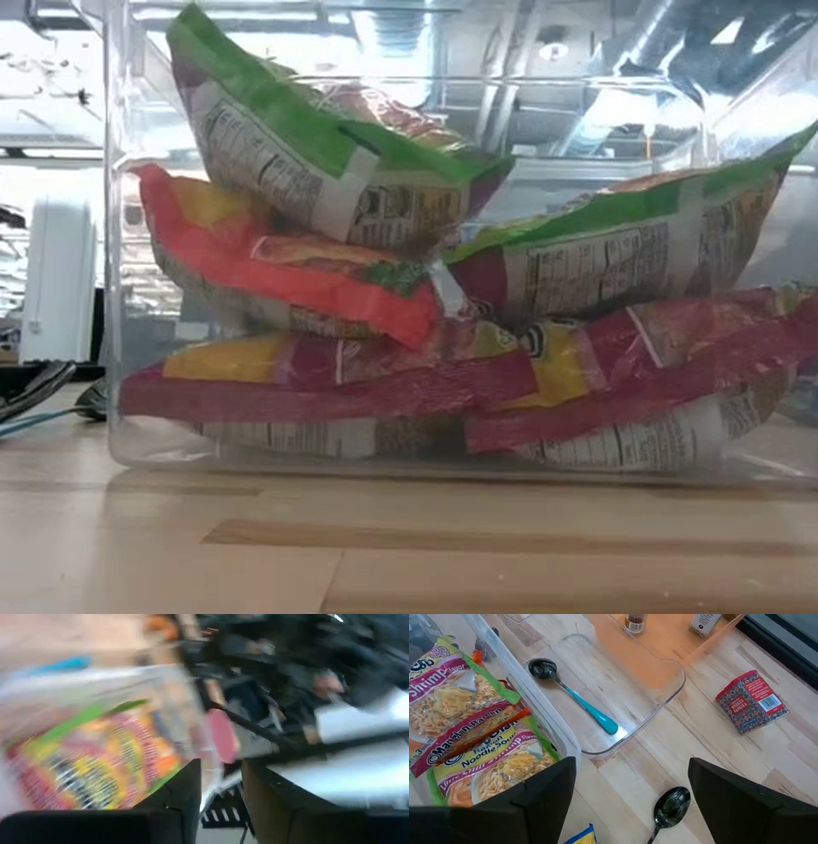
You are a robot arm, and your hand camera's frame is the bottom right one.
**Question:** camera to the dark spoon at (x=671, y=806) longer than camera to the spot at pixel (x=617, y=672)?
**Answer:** Nope

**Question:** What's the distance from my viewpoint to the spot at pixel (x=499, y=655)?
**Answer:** 21.1 cm

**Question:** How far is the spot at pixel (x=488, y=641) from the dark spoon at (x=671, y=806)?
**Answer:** 29.8 cm

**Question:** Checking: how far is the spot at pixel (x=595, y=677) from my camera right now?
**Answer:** 37.6 cm

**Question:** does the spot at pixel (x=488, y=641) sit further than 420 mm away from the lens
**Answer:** Nope

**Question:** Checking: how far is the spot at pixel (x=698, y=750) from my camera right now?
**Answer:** 34.1 cm

